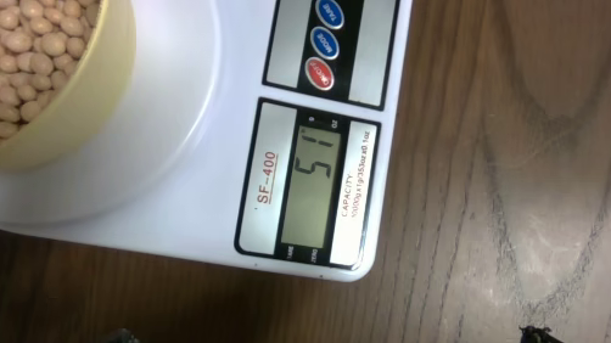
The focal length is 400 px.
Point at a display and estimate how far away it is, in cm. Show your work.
Pixel: (313, 174)
Edge pixels: (302, 245), (320, 130)
Apparent span = sqrt((320 - 302)^2 + (245 - 130)^2) = 116 px
Real span ≈ 5.1 cm
Depth = focal length * real span / apparent span = 400 * 5.1 / 116 = 17.6 cm
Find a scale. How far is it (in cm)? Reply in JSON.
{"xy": [229, 172], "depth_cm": 16.7}
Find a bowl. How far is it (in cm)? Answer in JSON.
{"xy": [78, 112], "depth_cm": 11.8}
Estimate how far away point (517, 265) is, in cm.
20.1
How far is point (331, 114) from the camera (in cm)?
17.7
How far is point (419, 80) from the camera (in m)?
0.203
